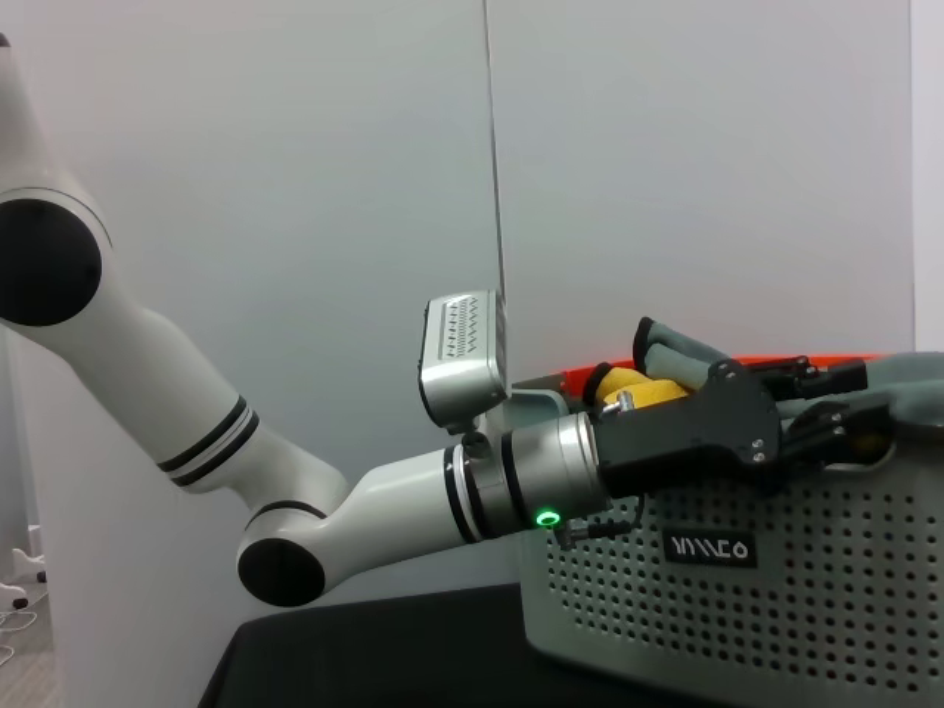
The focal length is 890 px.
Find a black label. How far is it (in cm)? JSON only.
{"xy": [710, 549], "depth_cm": 52.9}
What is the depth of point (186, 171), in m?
0.719
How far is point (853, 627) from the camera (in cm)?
48.9
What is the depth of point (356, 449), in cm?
76.3
